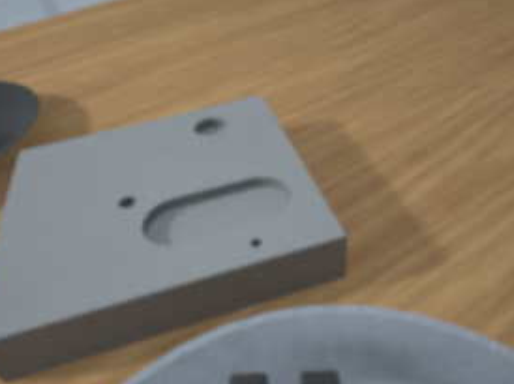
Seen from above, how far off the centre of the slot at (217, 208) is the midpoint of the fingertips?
115 millimeters
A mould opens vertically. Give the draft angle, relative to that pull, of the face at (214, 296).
0 deg
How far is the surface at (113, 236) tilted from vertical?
90 deg
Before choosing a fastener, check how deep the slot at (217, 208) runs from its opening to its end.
7 millimeters
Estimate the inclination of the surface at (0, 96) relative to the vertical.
65 deg
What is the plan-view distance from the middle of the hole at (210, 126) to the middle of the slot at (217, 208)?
79 millimeters
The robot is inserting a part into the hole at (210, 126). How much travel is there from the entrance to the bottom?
7 millimeters
